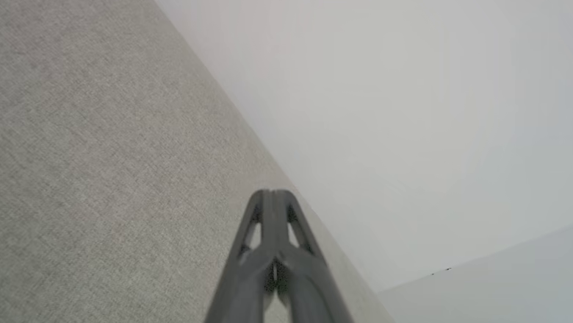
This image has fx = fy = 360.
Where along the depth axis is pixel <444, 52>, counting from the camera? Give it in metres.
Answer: Depth: 0.549 metres.
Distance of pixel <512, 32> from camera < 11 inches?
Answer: No
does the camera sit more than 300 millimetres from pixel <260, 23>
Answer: Yes
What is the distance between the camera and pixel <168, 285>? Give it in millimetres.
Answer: 214 millimetres or so.
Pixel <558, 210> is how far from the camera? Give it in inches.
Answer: About 27.9 inches.
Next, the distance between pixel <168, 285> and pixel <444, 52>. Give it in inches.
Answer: roughly 20.4 inches
